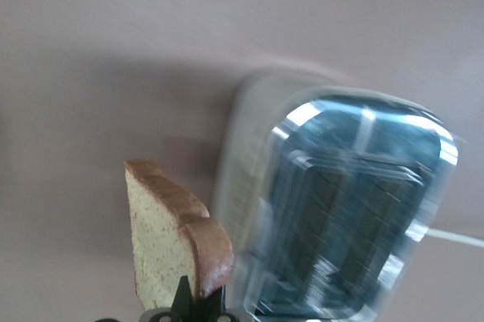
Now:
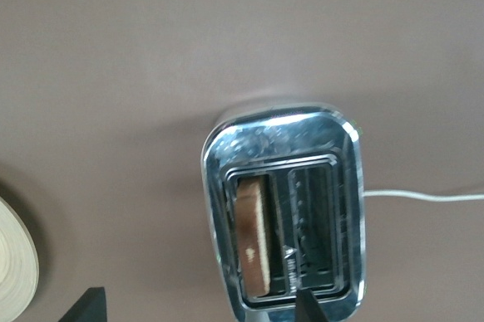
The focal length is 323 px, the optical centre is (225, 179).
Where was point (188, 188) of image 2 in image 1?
[184, 149]
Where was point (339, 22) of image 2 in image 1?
[416, 23]
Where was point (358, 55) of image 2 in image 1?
[417, 66]
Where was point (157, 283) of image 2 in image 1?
[106, 248]
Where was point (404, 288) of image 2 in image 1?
hidden
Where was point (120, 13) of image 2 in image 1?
out of view
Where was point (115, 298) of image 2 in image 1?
[44, 253]
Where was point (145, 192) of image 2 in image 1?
[129, 136]
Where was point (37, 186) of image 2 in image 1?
out of view
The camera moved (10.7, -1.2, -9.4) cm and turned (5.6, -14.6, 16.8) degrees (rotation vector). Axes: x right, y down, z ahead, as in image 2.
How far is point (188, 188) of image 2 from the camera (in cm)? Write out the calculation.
In image 1: (184, 149)
Lens distortion: small
Corrected for the turn = (184, 149) rotated by (-5.6, 14.6, -16.8) degrees = (263, 181)
Shift in x = 263 - 188 = 75 px
Pixels from centre = 263 - 225 = 38 px
Depth = (focal length * move right - pixels from centre * move ahead) / shift = (323 * 10.7 - 38 * (-9.4)) / 75 = (3456.1 - (-357.2)) / 75 = 3813.3 / 75 = 50.8 cm
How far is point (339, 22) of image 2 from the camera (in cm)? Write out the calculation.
In image 1: (416, 23)
Lens distortion: small
Corrected for the turn = (416, 23) rotated by (-5.6, 14.6, -16.8) degrees = (471, -31)
Shift in x = 471 - 339 = 132 px
Pixels from centre = 471 - 225 = 246 px
Depth = (focal length * move right - pixels from centre * move ahead) / shift = (323 * 10.7 - 246 * (-9.4)) / 132 = (3456.1 - (-2312.4)) / 132 = 5768.5 / 132 = 43.7 cm
